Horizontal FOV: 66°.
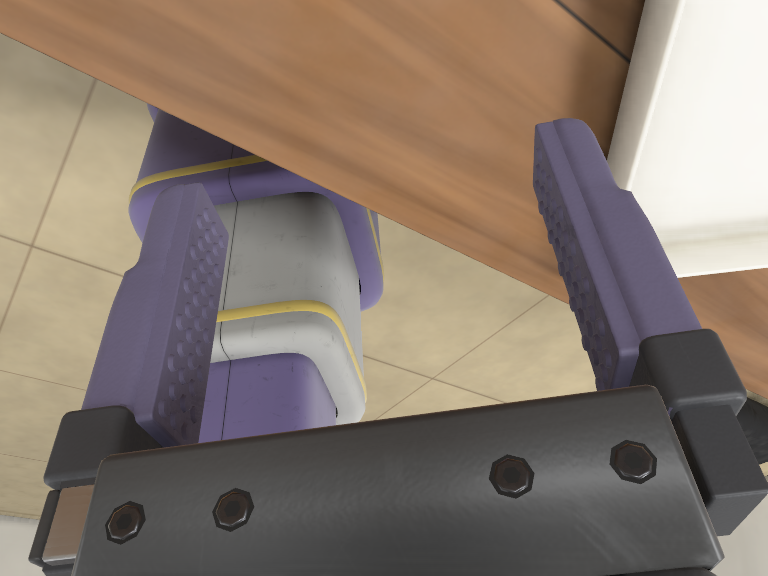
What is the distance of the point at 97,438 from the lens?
0.280ft

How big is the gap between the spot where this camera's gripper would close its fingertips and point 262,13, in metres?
0.136

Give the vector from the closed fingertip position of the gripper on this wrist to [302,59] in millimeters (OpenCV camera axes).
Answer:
(-30, -70, 114)

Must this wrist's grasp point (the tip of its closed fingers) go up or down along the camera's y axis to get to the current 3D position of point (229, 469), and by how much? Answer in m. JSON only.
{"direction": "down", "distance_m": 0.044}

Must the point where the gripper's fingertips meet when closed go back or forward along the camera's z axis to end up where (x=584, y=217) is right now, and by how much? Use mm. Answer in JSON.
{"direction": "back", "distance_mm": 28}

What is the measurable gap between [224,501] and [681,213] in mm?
317

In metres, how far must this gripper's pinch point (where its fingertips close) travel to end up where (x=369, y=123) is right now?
0.149

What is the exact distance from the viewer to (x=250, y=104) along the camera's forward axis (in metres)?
0.257

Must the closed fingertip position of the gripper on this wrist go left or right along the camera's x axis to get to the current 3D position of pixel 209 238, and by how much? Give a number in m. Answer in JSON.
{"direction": "left", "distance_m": 0.033}

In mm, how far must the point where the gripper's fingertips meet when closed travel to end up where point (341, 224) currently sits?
550

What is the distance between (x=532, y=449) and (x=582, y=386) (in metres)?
2.130

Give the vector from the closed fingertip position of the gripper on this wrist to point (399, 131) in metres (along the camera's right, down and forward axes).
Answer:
(0.010, -0.049, 0.145)

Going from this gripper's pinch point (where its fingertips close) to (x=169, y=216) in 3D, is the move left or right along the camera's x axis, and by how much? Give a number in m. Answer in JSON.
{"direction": "left", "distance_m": 0.040}

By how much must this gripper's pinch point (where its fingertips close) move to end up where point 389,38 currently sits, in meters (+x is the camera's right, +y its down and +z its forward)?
(0.005, -0.077, 0.110)

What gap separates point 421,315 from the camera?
5.518 feet

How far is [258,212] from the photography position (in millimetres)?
622

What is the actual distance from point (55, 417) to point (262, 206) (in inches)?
68.96

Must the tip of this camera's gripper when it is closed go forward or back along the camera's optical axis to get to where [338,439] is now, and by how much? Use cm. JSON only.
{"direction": "back", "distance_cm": 5.7}

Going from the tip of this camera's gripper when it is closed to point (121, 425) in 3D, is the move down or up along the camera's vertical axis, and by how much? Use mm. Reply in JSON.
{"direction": "down", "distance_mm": 43}

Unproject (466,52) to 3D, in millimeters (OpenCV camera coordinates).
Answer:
(34, -97, 245)
